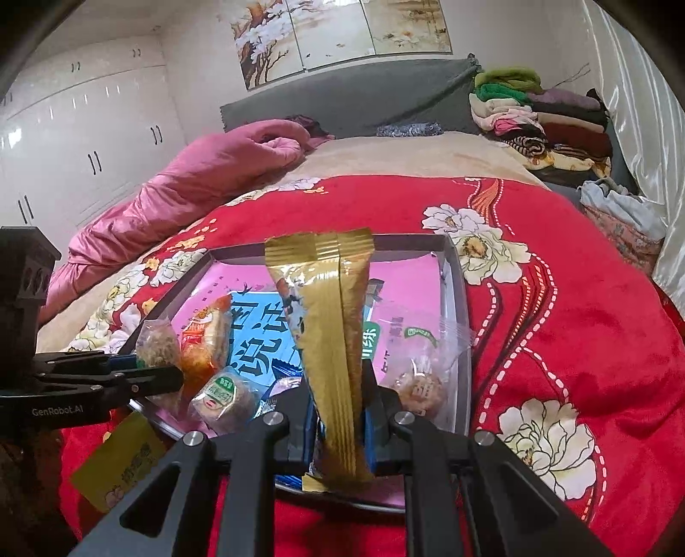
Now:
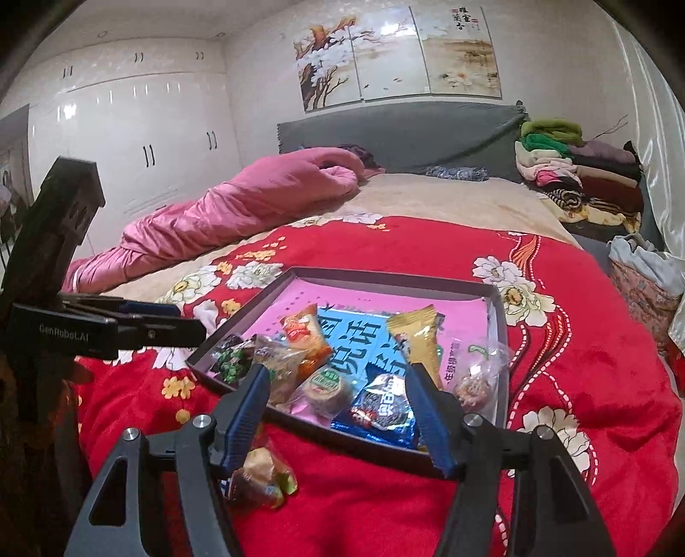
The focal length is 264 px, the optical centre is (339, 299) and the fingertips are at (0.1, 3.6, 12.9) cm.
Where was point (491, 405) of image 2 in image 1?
[447, 410]
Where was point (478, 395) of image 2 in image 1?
[428, 400]
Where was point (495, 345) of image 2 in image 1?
[453, 314]
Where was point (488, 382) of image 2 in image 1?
[440, 379]
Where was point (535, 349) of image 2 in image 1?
[510, 316]
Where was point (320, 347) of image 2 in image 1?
[217, 346]
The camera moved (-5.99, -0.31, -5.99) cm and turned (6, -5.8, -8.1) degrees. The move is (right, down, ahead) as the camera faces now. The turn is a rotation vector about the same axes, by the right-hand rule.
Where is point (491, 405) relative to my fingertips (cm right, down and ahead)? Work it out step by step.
Match in image 1: (447, 410)
Lens distortion: too large to triangulate
Depth by eye: about 16.6 cm
Right of the camera: about 11.7 cm
Down from the camera: about 8.1 cm
Offset = (right, down, depth) - fingertips = (11.7, 8.1, 16.6) - (0.1, 3.6, 12.9) = (11.6, 4.5, 3.7) cm
Is that point where the fingertips would close? no
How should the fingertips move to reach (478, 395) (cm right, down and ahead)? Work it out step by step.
Match in image 1: (428, 400)
Lens distortion: too large to triangulate
Depth by eye: about 16.5 cm
Right of the camera: about 10.2 cm
Down from the camera: about 7.0 cm
Offset = (right, down, depth) - fingertips = (10.2, 7.0, 16.5) - (0.1, 3.6, 12.9) = (10.1, 3.4, 3.6) cm
Is that point where the fingertips would close? no
